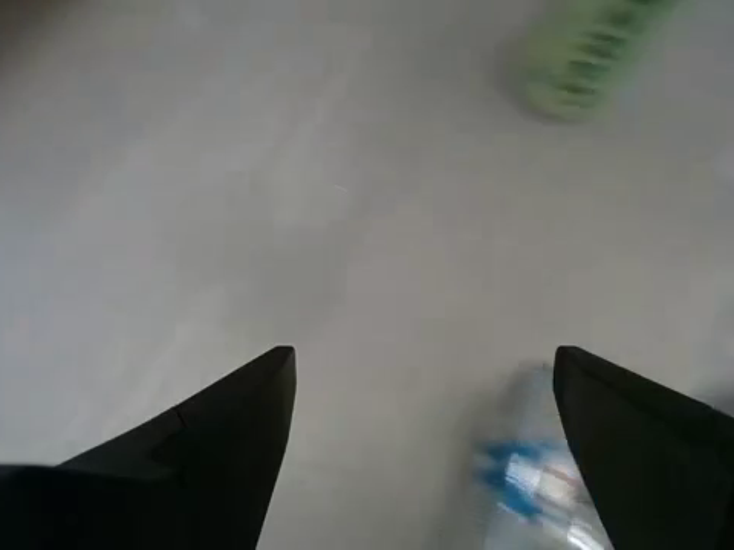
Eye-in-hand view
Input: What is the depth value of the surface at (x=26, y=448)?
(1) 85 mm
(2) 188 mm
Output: 2
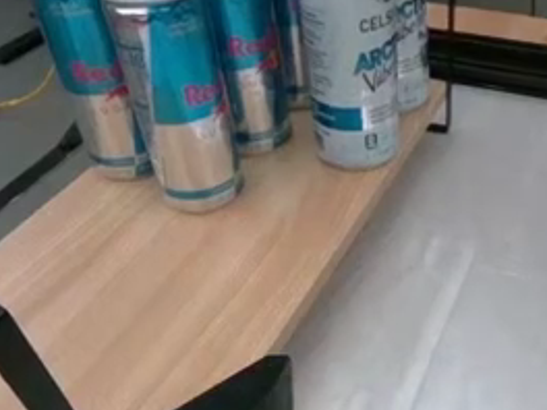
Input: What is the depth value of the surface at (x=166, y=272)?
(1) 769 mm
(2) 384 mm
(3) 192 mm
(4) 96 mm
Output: 2
